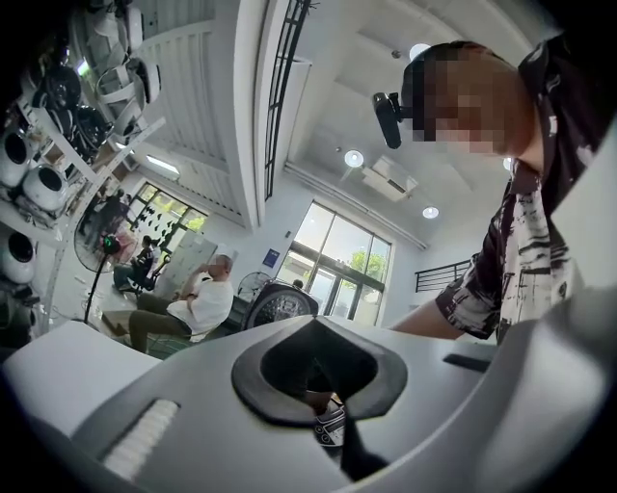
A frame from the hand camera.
Question: Which is farther from the spot the photo was taken from, the spot at pixel column 286, row 293 or the spot at pixel column 390, row 151? Reply in plain English.
Answer: The farther one is the spot at pixel column 390, row 151.

Question: If you measured straight from the spot at pixel column 352, row 267 to the spot at pixel column 365, row 211 with a ruler, what would you get? Reply in plain English.
Answer: They're about 2.01 metres apart.

Question: Measure the spot at pixel column 390, row 151 to the spot at pixel column 339, row 297, straight line. Reply in plain English.
Answer: Roughly 4.68 metres.

Question: How far away from the viewer does the spot at pixel column 362, row 282 sit? Reply in plain English.
Answer: Depth: 4.53 metres.

Question: In the actual world, the spot at pixel column 286, row 293 is how far from the spot at pixel column 362, row 282? Reply in plain English.
Answer: About 4.55 metres apart.

Question: Tell me how far into the scene the spot at pixel column 425, row 189 sits, measured from the camera. Reply in plain English.
Answer: I'd estimate 4.01 metres.

Question: How far into the scene is the spot at pixel column 352, row 267, counting from the camera? Reply in plain English.
Answer: The depth is 4.63 metres.

